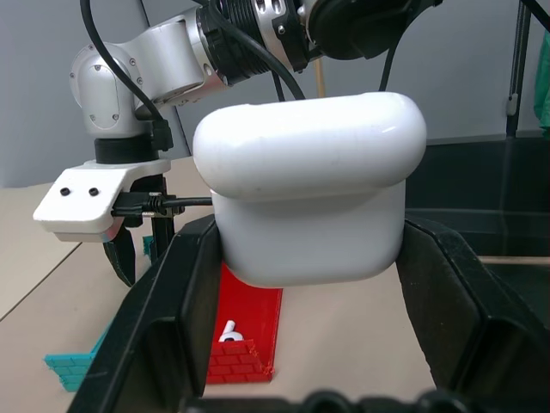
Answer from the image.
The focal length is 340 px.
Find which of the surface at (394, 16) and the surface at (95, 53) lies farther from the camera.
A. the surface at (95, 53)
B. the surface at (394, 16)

A

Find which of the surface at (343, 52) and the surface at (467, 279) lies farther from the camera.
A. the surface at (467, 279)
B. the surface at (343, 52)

B

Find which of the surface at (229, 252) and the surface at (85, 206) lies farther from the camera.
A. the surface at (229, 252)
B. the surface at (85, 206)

B

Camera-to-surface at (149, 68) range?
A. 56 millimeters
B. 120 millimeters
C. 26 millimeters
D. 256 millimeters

D

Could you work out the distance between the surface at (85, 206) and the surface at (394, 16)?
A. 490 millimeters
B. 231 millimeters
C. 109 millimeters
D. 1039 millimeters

B

